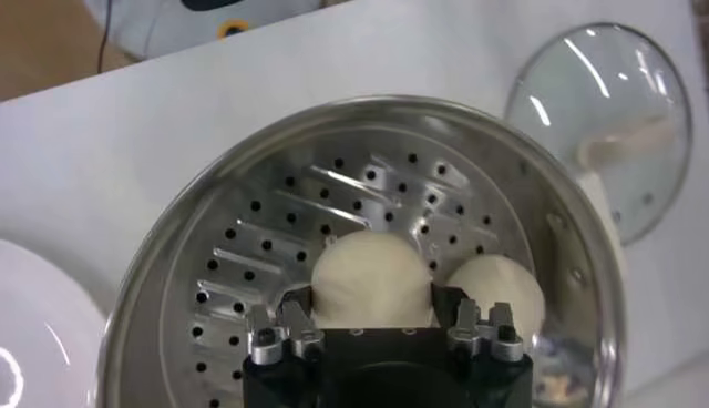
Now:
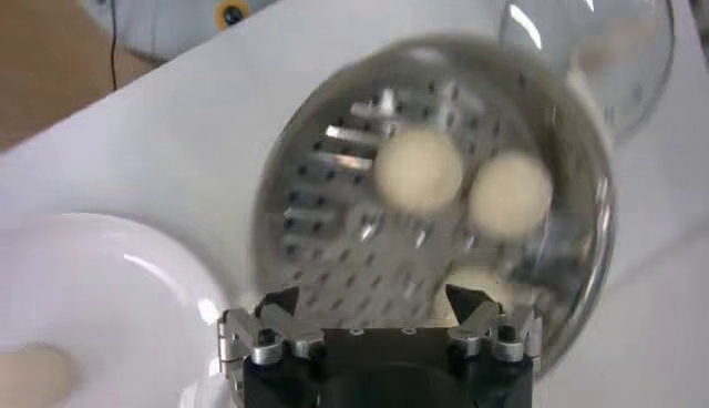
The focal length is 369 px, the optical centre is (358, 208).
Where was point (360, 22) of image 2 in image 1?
[354, 67]
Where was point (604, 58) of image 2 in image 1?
[615, 156]
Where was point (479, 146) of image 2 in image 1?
[462, 237]
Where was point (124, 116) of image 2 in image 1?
[52, 120]
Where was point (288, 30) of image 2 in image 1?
[270, 60]
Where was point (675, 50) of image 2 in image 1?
[687, 160]
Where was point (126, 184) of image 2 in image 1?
[35, 200]
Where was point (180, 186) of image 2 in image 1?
[102, 214]
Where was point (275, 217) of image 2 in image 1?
[182, 289]
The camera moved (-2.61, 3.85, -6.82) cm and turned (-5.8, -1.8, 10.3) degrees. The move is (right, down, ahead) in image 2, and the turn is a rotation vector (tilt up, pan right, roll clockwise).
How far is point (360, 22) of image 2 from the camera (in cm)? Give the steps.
Same point in image 1: (354, 67)
Lens distortion: small
Without the rotation = (354, 67) rotated by (5.8, 1.8, -10.3) degrees = (336, 25)
Parallax in x = 336 - 360 = -24 px
Pixels from centre = 336 - 358 = -22 px
Depth = (focal length × move right - pixels from centre × move ahead) / parallax = (369 × (-2.61) - (-22) × (-6.82)) / (-24) = (-963.09 - 150.04) / (-24) = -1113.13 / (-24) = 46.4 cm
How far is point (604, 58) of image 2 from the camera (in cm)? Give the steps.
Same point in image 1: (615, 156)
Lens distortion: small
Without the rotation = (615, 156) rotated by (5.8, 1.8, -10.3) degrees = (622, 67)
Parallax in x = 622 - 604 = 18 px
Pixels from centre = 622 - 358 = 264 px
Depth = (focal length × move right - pixels from centre × move ahead) / parallax = (369 × (-2.61) - 264 × (-6.82)) / 18 = (-963.09 - (-1800.48)) / 18 = 837.39 / 18 = 46.5 cm
